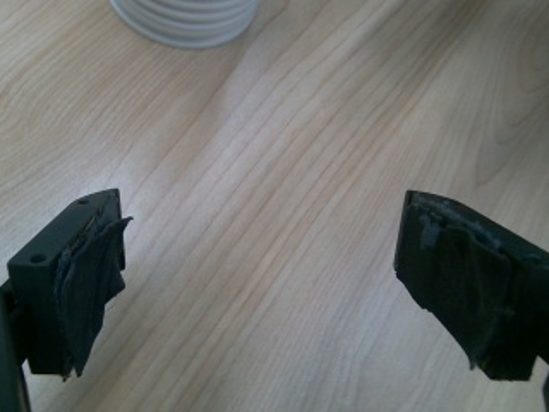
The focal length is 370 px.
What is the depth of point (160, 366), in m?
0.122
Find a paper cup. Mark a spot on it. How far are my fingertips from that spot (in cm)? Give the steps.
Where the fingertips would meet: at (256, 212), depth ≈ 11.2 cm
Paper cup: at (184, 23), depth ≈ 15.2 cm
Ahead = object depth - fingertip depth = 15.2 - 11.2 = 4.0 cm
Right of the fingertips ≈ -2.6 cm
Down from the fingertips ≈ -7.7 cm
Total distance = √(ahead² + right² + down²) = √(4.0² + (-2.6)² + (-7.7)²) = 9.1 cm
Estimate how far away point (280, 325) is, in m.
0.135
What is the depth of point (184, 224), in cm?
13.9
